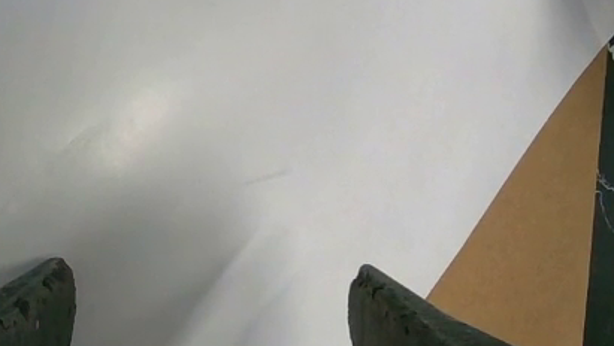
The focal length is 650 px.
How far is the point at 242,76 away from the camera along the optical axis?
0.169 meters

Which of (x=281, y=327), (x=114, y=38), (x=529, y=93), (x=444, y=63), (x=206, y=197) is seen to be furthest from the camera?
(x=529, y=93)

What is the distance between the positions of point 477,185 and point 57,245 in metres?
0.149

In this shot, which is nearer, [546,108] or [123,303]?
[123,303]

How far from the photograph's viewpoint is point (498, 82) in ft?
0.769

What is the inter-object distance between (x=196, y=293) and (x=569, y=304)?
18.4 cm

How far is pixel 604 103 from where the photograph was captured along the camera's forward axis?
0.922 feet

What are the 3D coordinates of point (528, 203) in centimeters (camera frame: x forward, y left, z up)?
(25.7, -8.2, -1.2)

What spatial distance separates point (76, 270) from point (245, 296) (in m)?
0.051

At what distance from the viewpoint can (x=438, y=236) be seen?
8.97 inches

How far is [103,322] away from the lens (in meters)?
0.155

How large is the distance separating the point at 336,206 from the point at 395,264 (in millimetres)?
34

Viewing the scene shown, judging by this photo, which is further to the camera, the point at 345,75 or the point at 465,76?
the point at 465,76

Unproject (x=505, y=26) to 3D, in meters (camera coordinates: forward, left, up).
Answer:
(0.232, -0.066, 0.050)

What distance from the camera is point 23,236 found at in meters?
0.139

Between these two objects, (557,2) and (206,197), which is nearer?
(206,197)

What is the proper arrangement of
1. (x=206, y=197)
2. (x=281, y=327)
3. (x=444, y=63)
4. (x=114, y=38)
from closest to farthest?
1. (x=114, y=38)
2. (x=206, y=197)
3. (x=281, y=327)
4. (x=444, y=63)

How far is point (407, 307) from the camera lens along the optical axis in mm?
113

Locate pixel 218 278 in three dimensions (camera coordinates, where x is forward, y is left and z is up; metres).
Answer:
(0.174, 0.024, -0.029)

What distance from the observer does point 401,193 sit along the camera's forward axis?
0.697 feet

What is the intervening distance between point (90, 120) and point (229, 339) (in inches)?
2.92

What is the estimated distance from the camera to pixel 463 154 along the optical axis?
0.752 ft

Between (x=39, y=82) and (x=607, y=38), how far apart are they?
0.224m
